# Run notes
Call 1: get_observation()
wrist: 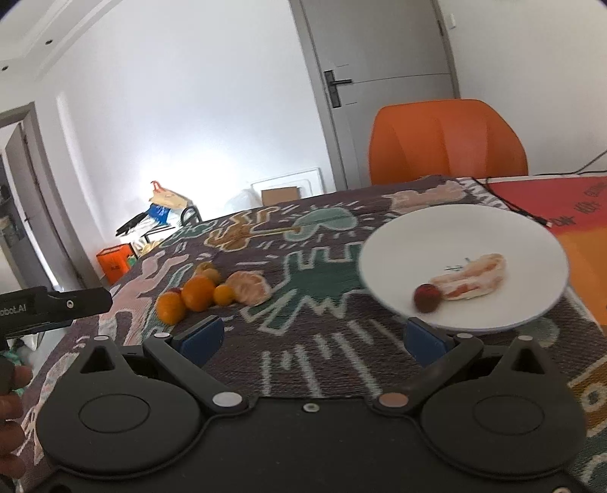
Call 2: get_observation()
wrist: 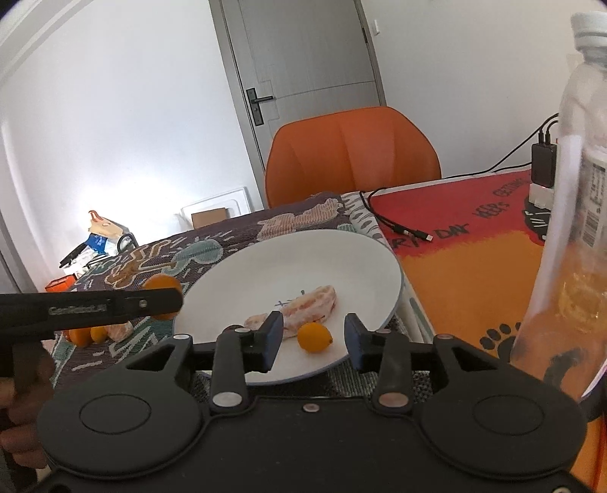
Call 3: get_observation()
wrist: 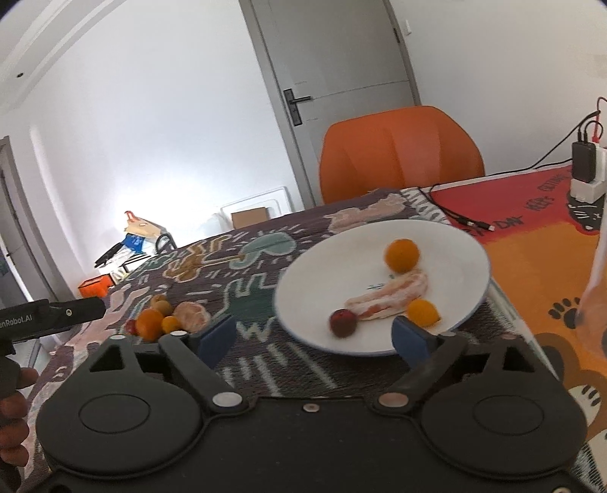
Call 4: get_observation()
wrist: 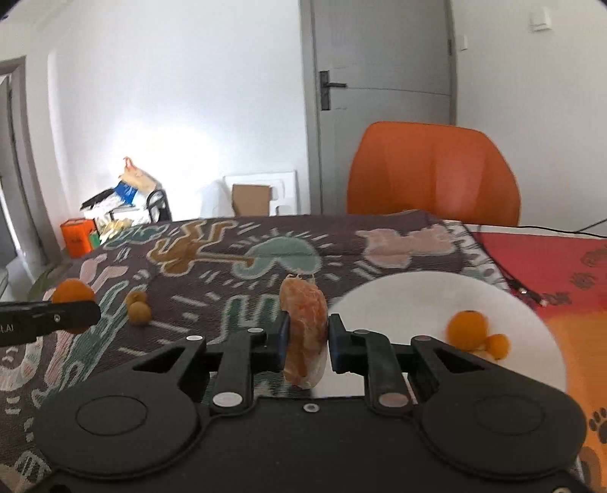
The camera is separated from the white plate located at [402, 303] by 25.0 cm.
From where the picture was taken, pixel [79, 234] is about 181.3 cm away.
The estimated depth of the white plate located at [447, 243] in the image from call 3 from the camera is 28.1 cm.
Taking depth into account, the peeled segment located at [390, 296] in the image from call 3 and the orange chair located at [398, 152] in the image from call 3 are 66.0 cm apart.
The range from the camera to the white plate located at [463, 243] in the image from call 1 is 29.3 cm.
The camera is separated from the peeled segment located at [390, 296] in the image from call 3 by 24.5 cm.
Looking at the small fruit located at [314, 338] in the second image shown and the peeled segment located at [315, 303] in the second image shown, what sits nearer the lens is the small fruit.
